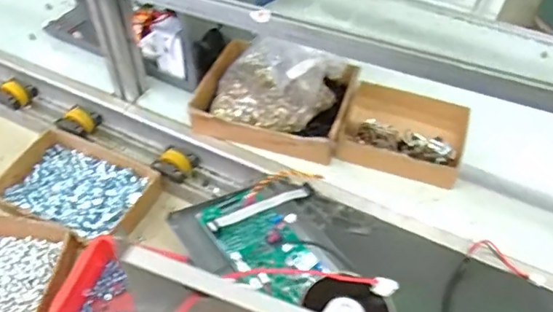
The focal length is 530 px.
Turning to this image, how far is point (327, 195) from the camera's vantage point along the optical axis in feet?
2.35

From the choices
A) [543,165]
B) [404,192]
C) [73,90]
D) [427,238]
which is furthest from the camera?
[73,90]

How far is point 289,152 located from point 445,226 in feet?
0.78

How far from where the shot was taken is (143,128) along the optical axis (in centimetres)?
86.7

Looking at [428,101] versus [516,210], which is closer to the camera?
[516,210]

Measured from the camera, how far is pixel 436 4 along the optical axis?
1.08m

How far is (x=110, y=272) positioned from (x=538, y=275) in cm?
55.4

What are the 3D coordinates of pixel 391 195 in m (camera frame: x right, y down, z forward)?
(0.160, 0.055, 0.732)

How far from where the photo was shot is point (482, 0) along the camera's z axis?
1084 mm

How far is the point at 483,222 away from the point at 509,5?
71.0 cm

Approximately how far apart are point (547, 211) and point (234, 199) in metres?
0.43

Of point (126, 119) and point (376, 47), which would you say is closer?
point (376, 47)

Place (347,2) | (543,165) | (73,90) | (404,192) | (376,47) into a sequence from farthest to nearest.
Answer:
(347,2), (73,90), (543,165), (404,192), (376,47)

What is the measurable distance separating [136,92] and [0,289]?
354 millimetres

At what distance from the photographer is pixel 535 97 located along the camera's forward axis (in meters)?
0.46

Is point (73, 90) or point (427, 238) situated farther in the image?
point (73, 90)

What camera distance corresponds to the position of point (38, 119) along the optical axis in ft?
3.08

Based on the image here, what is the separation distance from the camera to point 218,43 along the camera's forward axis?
85.6 cm

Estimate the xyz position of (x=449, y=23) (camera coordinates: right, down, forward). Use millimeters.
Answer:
(340, -260, 1034)

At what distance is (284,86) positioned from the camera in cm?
77.6

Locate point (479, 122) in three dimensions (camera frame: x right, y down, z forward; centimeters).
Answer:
(31.8, -5.3, 82.6)

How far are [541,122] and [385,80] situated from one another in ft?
0.80

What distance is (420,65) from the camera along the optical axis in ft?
1.67
